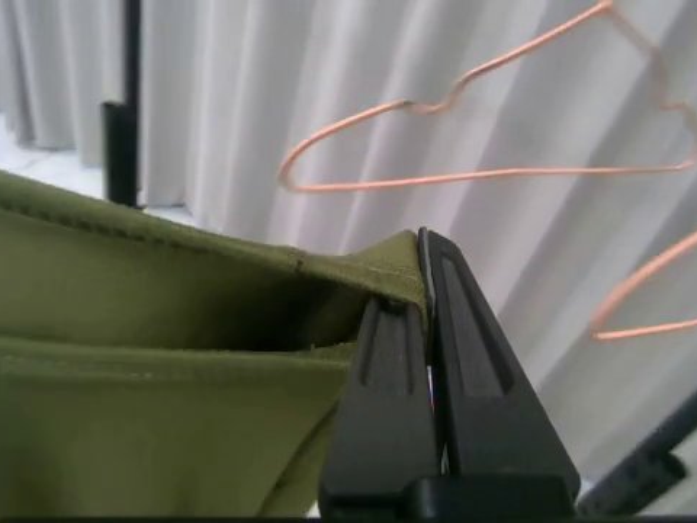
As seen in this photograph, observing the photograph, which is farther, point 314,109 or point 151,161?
point 151,161

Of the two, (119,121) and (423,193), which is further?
(423,193)

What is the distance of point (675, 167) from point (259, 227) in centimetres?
109.5

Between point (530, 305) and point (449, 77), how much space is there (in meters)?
0.550

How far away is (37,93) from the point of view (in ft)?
5.410

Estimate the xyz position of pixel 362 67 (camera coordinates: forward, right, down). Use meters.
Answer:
(1.077, 0.032, -0.449)

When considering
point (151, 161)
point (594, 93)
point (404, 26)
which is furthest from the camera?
point (151, 161)

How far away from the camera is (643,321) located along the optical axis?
3.167 ft

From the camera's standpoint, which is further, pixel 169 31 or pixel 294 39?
pixel 169 31

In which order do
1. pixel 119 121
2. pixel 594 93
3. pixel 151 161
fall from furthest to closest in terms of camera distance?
1. pixel 151 161
2. pixel 594 93
3. pixel 119 121

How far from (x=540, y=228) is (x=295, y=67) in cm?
71.5

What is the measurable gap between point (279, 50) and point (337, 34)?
0.568 feet

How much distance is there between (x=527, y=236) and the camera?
1019 mm

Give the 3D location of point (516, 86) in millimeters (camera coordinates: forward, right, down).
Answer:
(919, 338, -353)

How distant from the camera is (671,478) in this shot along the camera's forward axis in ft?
1.250

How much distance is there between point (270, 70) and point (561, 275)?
34.17 inches

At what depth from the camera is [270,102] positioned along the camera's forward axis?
1246 mm

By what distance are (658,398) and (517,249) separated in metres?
0.468

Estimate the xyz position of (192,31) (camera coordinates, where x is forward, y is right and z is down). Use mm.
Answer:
(1322, -435, -644)

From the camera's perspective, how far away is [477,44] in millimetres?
943

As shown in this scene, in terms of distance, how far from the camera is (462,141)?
40.55 inches

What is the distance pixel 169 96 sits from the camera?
1.440m

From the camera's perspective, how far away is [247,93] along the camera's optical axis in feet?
4.048
